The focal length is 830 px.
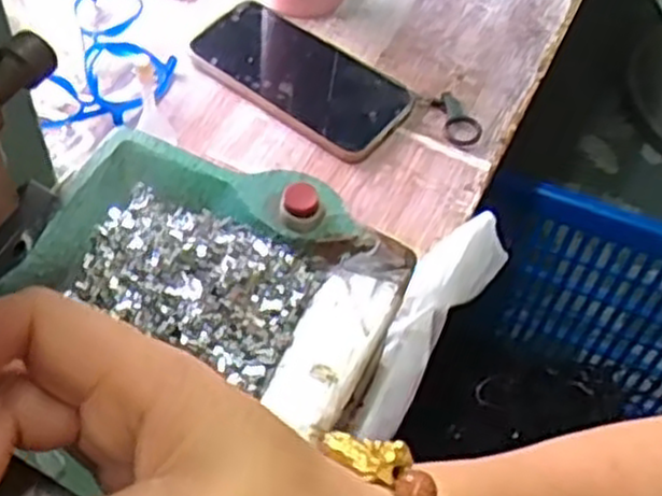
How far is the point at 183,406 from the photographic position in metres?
0.221

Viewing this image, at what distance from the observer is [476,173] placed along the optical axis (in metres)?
0.558

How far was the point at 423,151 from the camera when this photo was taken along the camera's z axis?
563 mm

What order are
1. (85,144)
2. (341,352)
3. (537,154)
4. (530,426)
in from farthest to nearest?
1. (537,154)
2. (530,426)
3. (85,144)
4. (341,352)

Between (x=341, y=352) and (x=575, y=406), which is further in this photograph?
(x=575, y=406)

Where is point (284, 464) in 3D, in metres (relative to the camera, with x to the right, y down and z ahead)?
(-0.013, 0.057, 0.226)

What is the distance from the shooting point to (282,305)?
0.421 m

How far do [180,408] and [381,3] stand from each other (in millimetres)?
502

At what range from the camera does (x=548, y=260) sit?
108.2cm

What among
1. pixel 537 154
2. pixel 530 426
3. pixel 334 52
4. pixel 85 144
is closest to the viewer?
pixel 85 144

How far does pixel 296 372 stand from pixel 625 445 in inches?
5.69

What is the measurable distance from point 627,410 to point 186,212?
3.057ft

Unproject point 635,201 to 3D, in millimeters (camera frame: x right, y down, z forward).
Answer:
(541, -85, 1530)

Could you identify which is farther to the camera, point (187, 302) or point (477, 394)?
point (477, 394)

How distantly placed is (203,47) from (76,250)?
0.742 feet

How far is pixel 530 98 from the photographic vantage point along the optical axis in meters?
0.603

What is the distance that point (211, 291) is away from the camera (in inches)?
16.48

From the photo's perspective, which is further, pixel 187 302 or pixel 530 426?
pixel 530 426

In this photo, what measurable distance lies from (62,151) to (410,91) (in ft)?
0.804

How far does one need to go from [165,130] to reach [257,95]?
0.274ft

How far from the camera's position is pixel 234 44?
598mm

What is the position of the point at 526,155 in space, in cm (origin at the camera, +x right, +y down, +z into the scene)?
(37.5, -18.0, 162.2)

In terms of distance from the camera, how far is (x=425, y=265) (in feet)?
1.663
